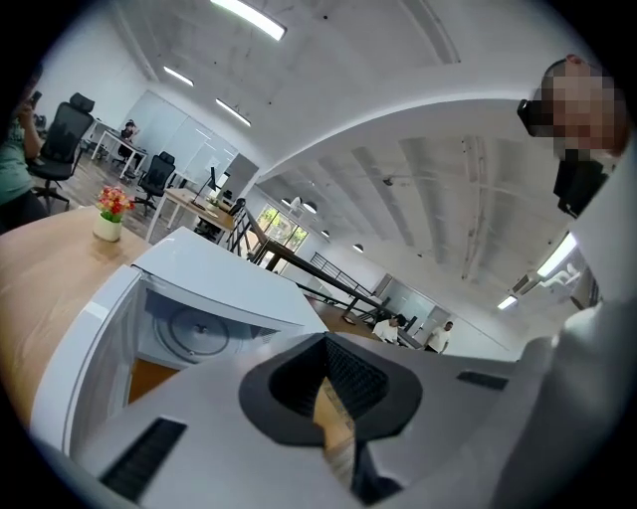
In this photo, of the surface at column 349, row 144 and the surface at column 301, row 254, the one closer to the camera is the surface at column 349, row 144.
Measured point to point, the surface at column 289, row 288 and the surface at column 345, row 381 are 43.8 centimeters apart.
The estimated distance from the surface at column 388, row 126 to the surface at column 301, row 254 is 535.8 centimeters.
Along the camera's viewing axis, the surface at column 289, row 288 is 49.7 centimeters out.
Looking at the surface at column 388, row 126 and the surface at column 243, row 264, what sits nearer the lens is the surface at column 243, row 264.
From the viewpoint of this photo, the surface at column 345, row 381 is 7.7 centimeters away.
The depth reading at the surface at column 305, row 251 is 600.1 centimeters.
